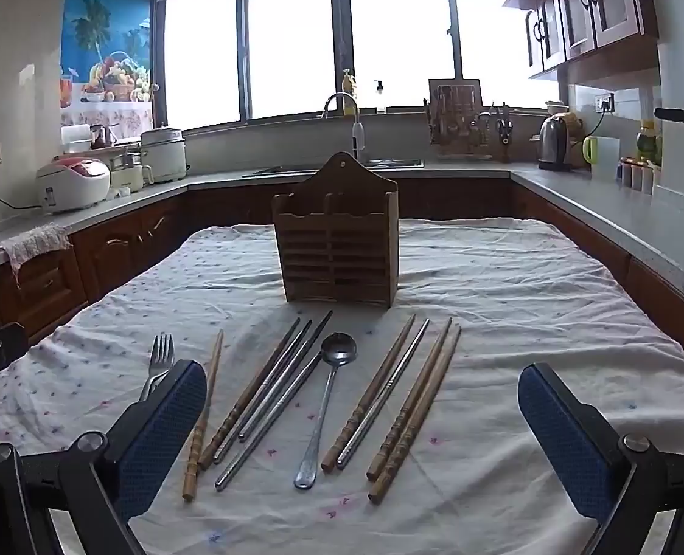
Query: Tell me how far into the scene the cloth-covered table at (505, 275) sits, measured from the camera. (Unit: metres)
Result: Approximately 0.508 m.
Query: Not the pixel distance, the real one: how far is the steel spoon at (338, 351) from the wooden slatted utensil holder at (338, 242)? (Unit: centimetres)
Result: Approximately 14.6 cm.
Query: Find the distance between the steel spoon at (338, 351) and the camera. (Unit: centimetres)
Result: Approximately 35.3 cm.
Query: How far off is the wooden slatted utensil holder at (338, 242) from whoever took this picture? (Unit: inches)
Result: Approximately 17.6 in.
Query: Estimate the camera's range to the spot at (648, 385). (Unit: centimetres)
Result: Approximately 24.3 cm.
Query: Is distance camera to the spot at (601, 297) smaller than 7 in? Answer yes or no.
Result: No.
